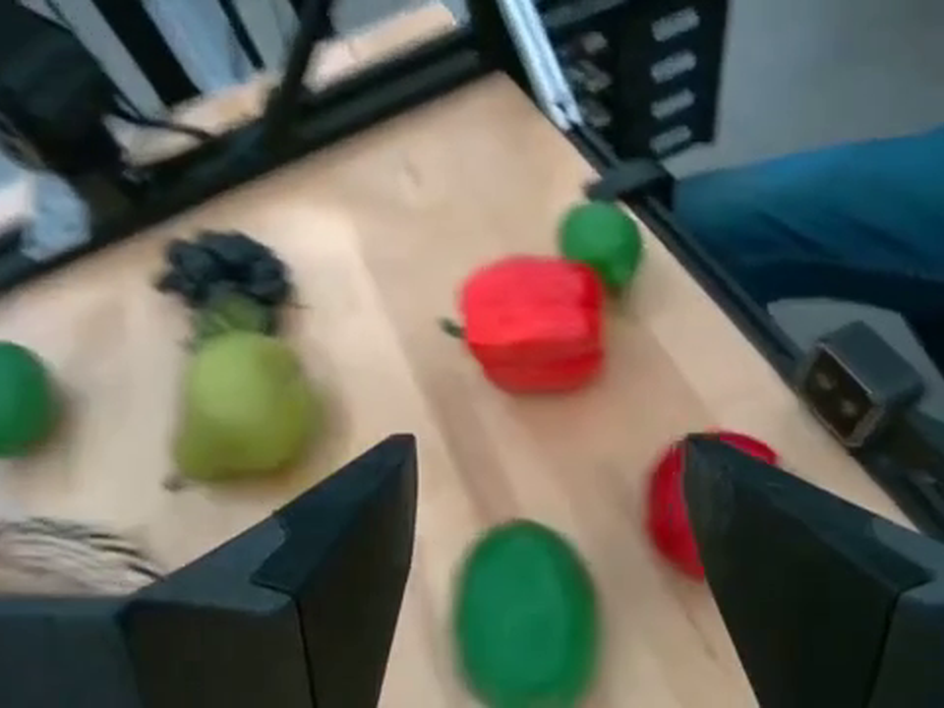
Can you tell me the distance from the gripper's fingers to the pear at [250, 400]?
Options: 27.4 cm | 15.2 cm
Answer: 27.4 cm
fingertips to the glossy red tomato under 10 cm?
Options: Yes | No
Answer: No
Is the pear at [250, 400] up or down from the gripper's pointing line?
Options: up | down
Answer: down
